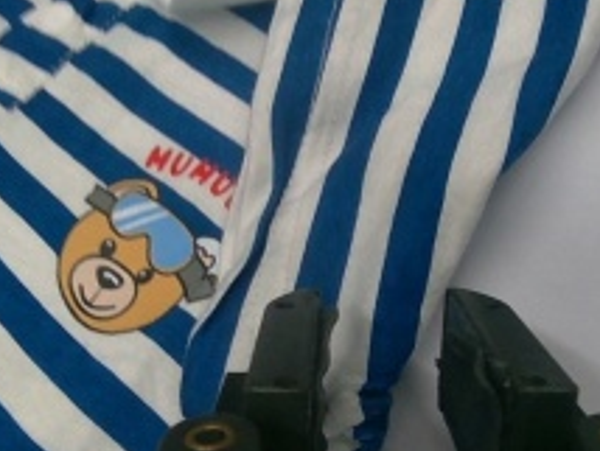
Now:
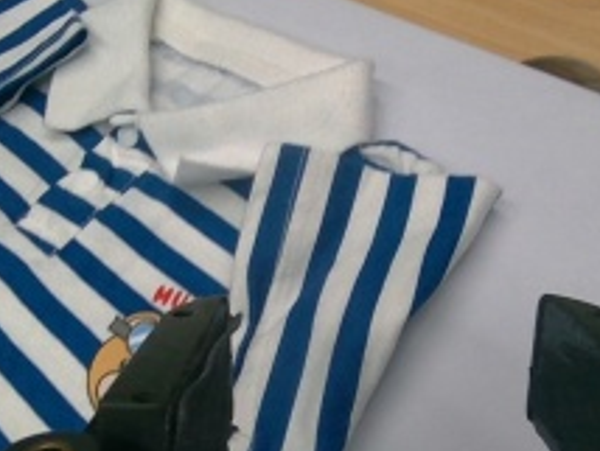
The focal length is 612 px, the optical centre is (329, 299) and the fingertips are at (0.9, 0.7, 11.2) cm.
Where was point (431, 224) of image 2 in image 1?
[526, 52]
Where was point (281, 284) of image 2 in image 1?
[317, 135]
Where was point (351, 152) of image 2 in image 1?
out of view
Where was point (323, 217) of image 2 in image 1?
[375, 46]
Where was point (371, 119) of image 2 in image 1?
out of view
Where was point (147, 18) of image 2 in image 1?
out of view
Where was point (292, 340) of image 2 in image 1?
[335, 207]
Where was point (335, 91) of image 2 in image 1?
out of view
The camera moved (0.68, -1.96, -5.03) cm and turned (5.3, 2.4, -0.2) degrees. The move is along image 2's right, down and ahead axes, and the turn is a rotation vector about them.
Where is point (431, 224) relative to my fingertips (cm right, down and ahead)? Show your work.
Same point in image 1: (526, 52)
Lens distortion: small
With the camera's turn undone = (526, 52) rotated by (-5.3, -2.4, 0.2) degrees = (493, 119)
Parallax in y = 119 - 224 = -105 px
Pixels from centre = 119 - 299 = -180 px
Depth = (focal length * move down - pixels from centre * move ahead) / parallax = (612 * (-1.96) - (-180) * (-5.03)) / (-105) = (-1199.52 - 905.4) / (-105) = -2104.92 / (-105) = 20.0 cm
Right of the camera = (x - centre x) * depth / focal length = (431 - 329) * 20.0 / 612 = 3.3 cm
Down from the camera = (y - centre y) * depth / focal length = (224 - 299) * 20.0 / 612 = -2.5 cm
From the fingertips = (right, down, depth) - fingertips = (3.3, -2.5, 20.0) - (0.9, 0.7, 11.2) = (2.4, -3.2, 8.8) cm
Between the fingers? no
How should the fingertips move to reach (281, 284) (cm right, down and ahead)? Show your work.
Same point in image 1: (317, 135)
Lens distortion: small
With the camera's turn undone = (317, 135) rotated by (-5.3, -2.4, 0.2) degrees = (292, 194)
Parallax in y = 194 - 284 = -90 px
Pixels from centre = 194 - 299 = -105 px
Depth = (focal length * move down - pixels from centre * move ahead) / parallax = (612 * (-1.96) - (-105) * (-5.03)) / (-90) = (-1199.52 - 528.15) / (-90) = -1727.67 / (-90) = 19.2 cm
Right of the camera = (x - centre x) * depth / focal length = (281 - 329) * 19.2 / 612 = -1.5 cm
Down from the camera = (y - centre y) * depth / focal length = (284 - 299) * 19.2 / 612 = -0.5 cm
From the fingertips = (right, down, depth) - fingertips = (-1.5, -0.5, 19.2) - (0.9, 0.7, 11.2) = (-2.4, -1.2, 8.0) cm
Between the fingers? no
